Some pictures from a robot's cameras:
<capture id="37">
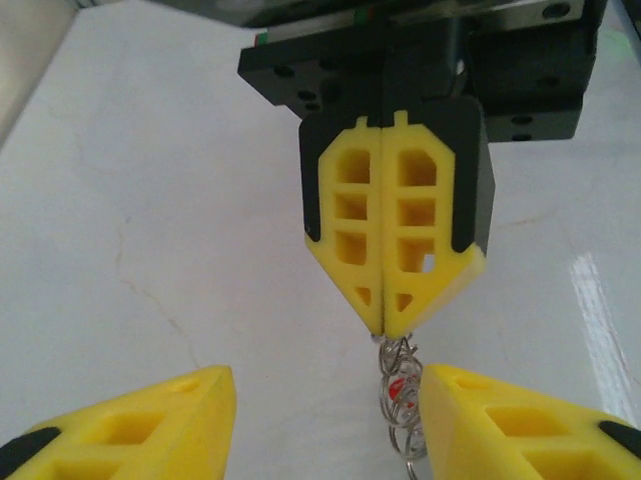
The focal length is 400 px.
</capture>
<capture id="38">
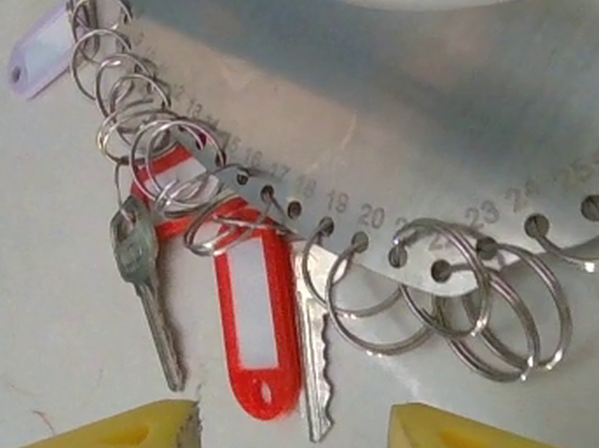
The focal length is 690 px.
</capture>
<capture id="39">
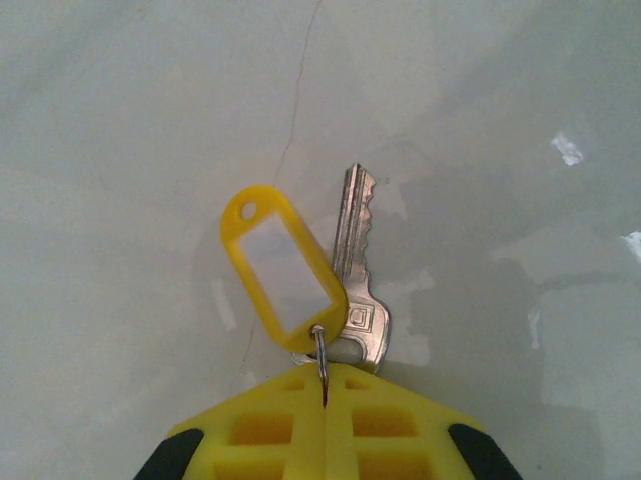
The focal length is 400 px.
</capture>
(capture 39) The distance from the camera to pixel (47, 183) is 13.9 centimetres.
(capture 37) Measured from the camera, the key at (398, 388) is 25.3 centimetres away.
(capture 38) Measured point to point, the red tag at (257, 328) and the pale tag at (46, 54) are 13.3 centimetres apart.
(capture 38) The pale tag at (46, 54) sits 23.0 centimetres from the camera.
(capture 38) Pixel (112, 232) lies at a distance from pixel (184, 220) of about 2.8 centimetres.
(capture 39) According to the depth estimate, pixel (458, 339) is 8.8 centimetres from the camera.
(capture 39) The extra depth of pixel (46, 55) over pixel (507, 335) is 6.6 centimetres.
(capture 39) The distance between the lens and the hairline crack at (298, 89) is 11.2 centimetres.
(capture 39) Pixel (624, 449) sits 7.5 centimetres from the camera.
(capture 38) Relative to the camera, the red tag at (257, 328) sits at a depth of 16.0 centimetres.
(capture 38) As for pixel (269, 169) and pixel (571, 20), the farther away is pixel (269, 169).
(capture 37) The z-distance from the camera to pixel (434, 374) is 8.4 centimetres.
